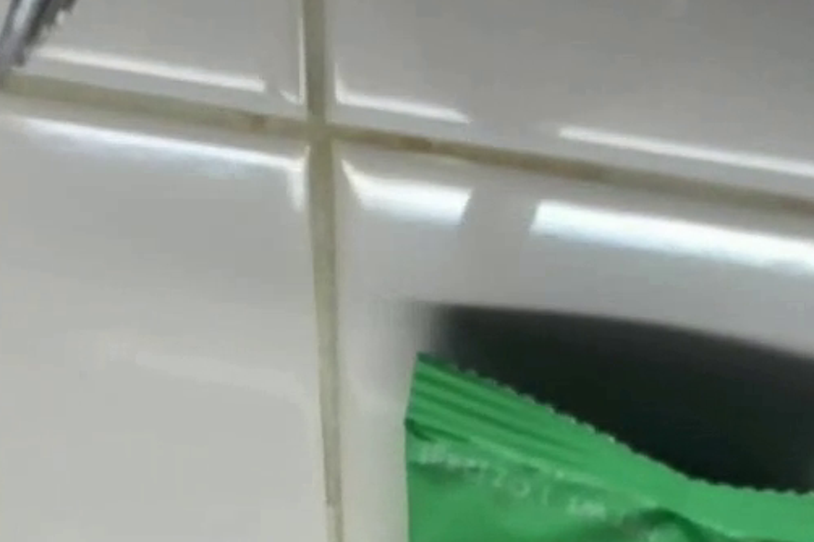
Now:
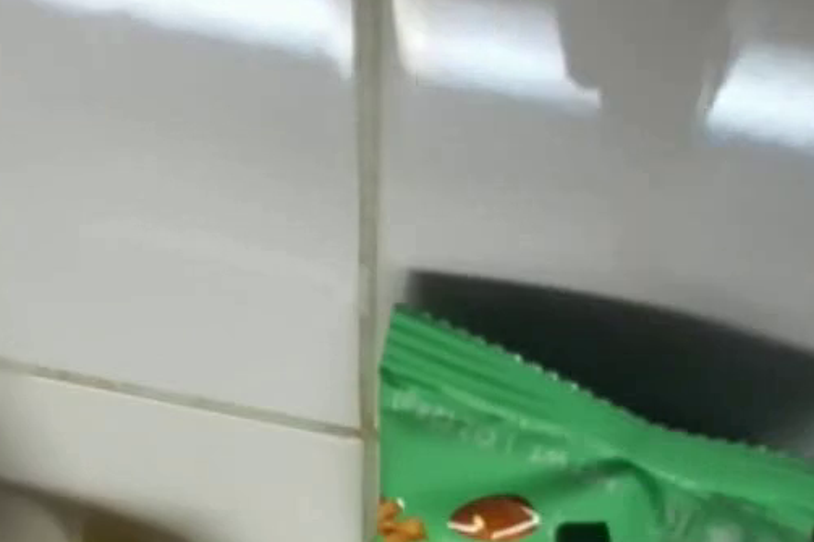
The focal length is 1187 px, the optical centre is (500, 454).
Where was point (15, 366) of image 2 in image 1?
out of view
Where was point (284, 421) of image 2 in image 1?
out of view
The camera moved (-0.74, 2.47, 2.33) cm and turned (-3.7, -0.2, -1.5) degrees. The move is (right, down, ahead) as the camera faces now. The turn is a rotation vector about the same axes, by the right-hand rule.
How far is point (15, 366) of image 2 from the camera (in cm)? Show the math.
In image 1: out of view, so can't triangulate
Depth by eye ≈ 21.6 cm
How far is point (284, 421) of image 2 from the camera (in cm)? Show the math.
In image 1: out of view, so can't triangulate
Depth by eye ≈ 21.3 cm
